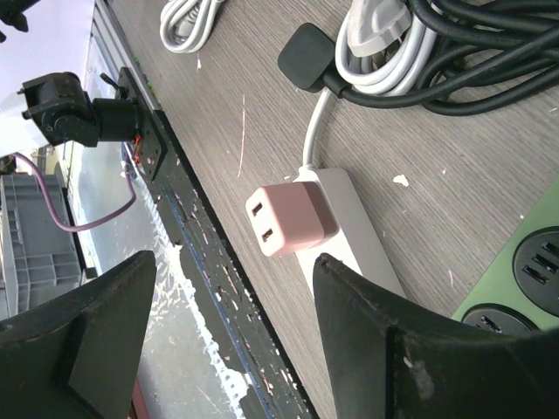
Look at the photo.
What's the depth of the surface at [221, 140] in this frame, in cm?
It's 40 centimetres away.

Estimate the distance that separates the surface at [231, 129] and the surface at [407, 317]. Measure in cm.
32 centimetres

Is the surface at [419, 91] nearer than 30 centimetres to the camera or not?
yes

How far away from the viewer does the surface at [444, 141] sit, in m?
The surface at [444, 141] sits about 0.22 metres away.

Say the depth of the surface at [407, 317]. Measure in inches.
I'd estimate 3 inches.

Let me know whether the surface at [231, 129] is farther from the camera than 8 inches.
yes

